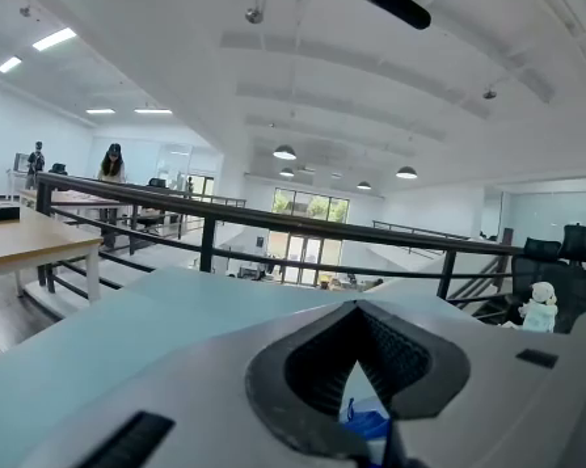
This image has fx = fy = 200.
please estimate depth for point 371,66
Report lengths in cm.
Roughly 242.9 cm.
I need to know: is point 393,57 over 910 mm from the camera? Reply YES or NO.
YES.
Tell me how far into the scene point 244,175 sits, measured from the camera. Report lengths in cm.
Roughly 618.7 cm.
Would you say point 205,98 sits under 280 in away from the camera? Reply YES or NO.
YES.
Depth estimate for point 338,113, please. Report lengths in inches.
Roughly 158.0 in.
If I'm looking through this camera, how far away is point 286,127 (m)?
Roughly 5.073 m.
